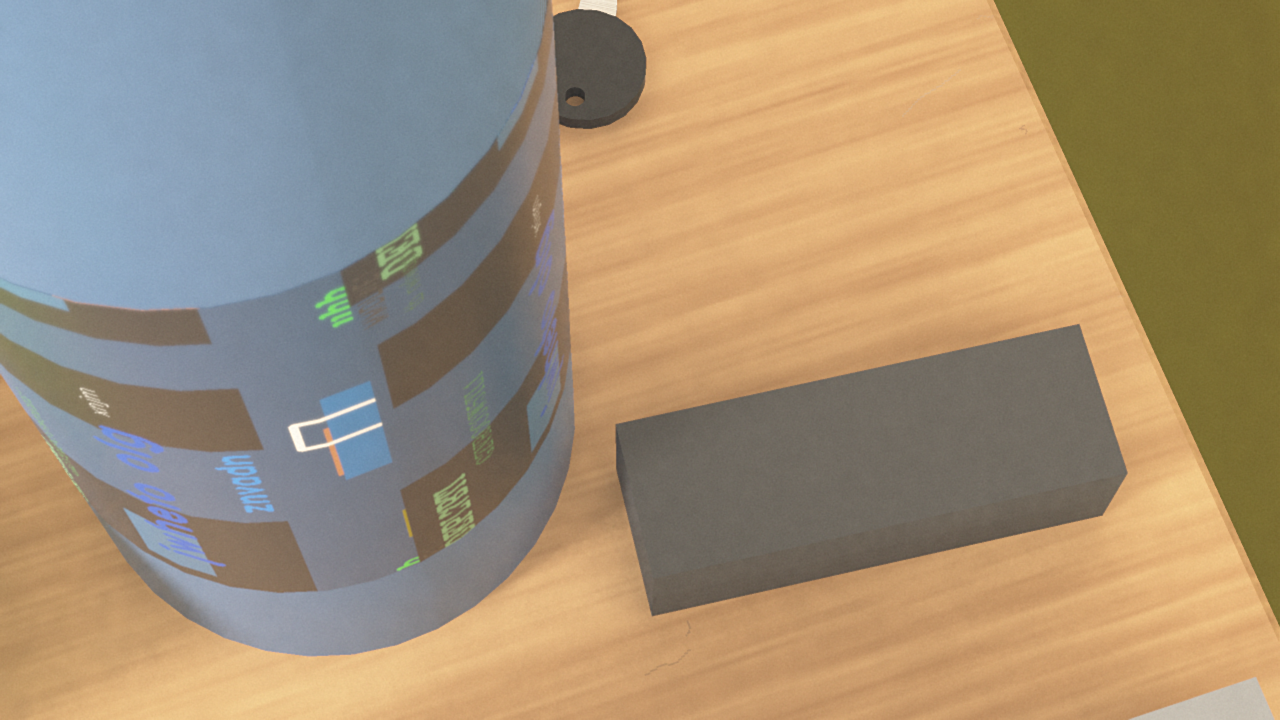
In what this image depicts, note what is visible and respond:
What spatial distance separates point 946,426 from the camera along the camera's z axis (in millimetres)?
408

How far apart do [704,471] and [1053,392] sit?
0.062 meters

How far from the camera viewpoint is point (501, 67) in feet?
0.883

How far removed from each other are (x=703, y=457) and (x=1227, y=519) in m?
0.098

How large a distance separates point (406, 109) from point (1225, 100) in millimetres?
623

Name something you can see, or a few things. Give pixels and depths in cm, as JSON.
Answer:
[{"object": "key", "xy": [596, 65], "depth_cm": 45.5}]

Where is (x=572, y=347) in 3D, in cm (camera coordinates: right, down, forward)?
(-1.2, -0.2, 43.8)

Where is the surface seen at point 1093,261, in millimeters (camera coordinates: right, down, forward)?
(84, -18, 445)

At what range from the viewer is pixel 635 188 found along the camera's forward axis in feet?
1.475

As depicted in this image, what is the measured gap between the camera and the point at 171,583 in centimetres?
39.5

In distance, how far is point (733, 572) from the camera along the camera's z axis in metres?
0.405

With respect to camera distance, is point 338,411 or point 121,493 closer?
point 338,411

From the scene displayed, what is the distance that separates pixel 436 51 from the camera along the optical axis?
24.8cm

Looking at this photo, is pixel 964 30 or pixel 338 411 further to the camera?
pixel 964 30

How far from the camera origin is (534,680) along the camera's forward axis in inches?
16.33

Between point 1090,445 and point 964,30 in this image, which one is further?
point 964,30

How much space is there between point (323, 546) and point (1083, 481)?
0.429ft

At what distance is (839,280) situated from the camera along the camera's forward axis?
443 mm
